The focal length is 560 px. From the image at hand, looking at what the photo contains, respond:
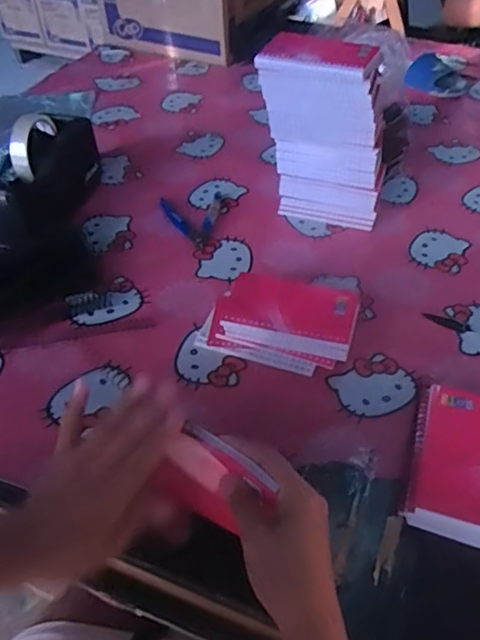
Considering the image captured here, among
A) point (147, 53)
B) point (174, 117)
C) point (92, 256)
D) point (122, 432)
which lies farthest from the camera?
point (147, 53)

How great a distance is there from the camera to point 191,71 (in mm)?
1163

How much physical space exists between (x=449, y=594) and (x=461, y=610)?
13 mm

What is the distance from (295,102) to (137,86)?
536 mm

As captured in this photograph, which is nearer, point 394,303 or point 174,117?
point 394,303

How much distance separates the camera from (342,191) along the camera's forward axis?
0.742m

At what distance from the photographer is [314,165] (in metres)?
0.736

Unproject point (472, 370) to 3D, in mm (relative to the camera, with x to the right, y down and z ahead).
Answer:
(246, 53, 581)

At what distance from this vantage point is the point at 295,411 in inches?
21.62

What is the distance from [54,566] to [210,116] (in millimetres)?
798

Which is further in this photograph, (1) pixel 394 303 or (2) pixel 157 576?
(1) pixel 394 303

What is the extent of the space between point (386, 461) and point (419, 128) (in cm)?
69.6

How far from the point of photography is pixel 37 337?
2.062 feet

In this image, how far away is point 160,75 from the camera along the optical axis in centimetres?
114.1

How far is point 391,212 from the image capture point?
796 millimetres

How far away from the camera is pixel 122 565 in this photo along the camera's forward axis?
17.88 inches

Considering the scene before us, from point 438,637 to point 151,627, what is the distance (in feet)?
1.049

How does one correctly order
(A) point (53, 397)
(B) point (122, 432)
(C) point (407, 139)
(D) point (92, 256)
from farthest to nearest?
1. (C) point (407, 139)
2. (D) point (92, 256)
3. (A) point (53, 397)
4. (B) point (122, 432)

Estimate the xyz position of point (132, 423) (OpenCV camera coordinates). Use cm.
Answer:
(-7.8, 7.6, 42.4)

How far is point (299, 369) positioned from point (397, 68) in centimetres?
47.5

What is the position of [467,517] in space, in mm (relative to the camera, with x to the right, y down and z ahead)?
(181, 157, 439)

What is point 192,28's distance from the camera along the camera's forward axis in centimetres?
121.7

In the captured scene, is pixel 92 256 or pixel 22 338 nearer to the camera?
pixel 22 338
